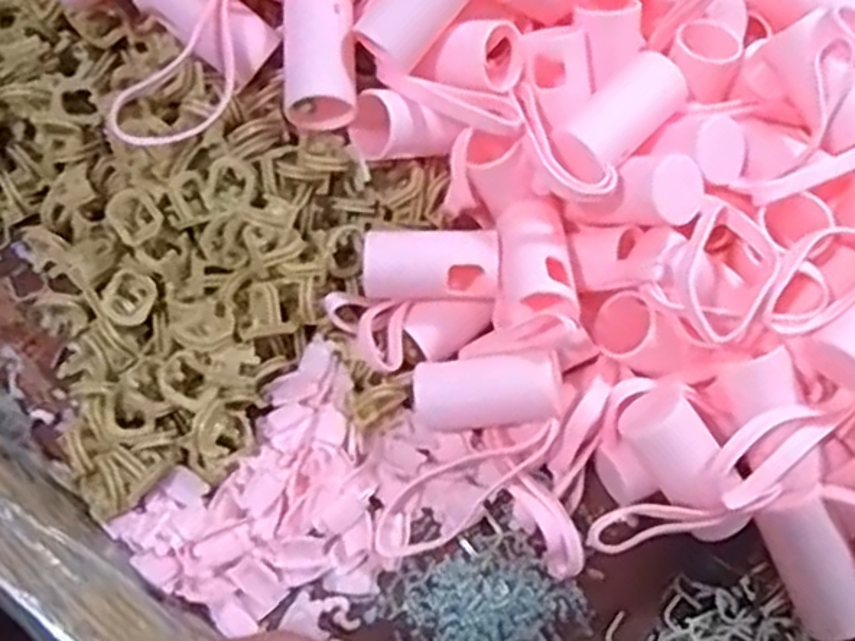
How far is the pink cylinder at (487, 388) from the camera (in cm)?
37.5
